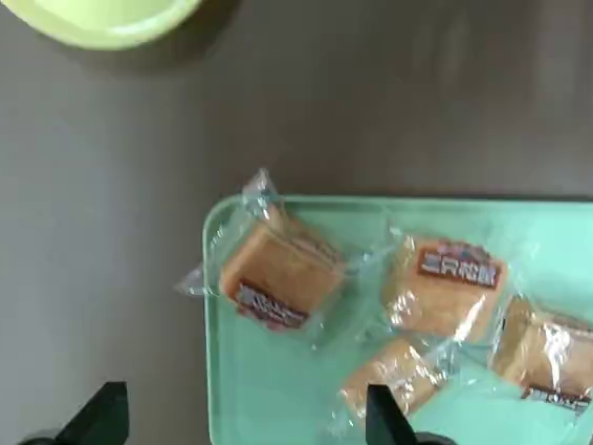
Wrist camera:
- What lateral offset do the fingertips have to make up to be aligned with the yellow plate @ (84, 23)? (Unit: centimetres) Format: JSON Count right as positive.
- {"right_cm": -12.6}
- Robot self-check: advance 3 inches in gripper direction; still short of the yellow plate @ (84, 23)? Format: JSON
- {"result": true}
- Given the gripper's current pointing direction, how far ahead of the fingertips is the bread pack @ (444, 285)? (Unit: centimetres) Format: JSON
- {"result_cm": 16.3}
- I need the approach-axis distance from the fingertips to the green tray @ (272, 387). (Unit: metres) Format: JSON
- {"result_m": 0.213}
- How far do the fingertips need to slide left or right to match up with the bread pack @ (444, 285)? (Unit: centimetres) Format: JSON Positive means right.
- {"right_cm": 14.0}
